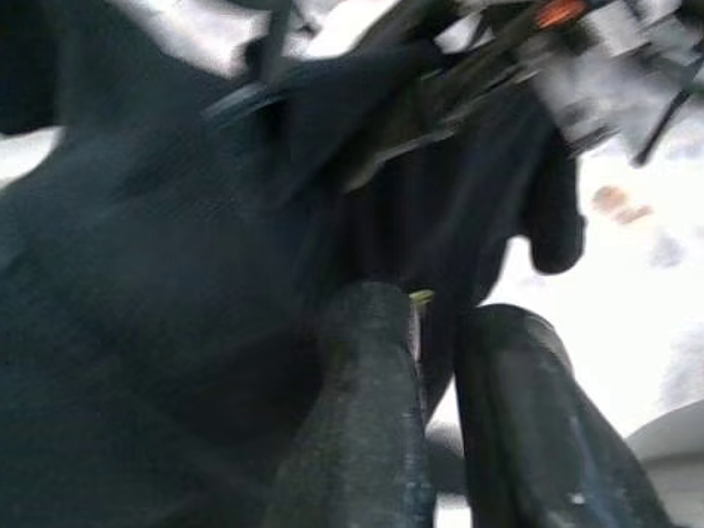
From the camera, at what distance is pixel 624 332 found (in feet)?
3.16

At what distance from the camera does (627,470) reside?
0.06m

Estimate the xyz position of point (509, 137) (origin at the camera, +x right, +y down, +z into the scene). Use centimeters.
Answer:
(6.1, -4.9, 22.9)

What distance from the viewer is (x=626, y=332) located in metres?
0.96

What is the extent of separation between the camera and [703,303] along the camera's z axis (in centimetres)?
99.9

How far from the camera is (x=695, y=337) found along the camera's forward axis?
0.96 m

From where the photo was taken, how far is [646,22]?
14.6 centimetres

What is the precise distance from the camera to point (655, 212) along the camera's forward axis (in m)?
1.11

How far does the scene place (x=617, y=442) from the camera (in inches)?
2.52

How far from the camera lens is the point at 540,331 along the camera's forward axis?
79 mm

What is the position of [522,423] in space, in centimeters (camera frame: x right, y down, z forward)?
(1.8, 1.7, 6.3)

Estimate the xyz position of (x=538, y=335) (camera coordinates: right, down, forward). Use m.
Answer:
(0.024, 0.009, 0.077)
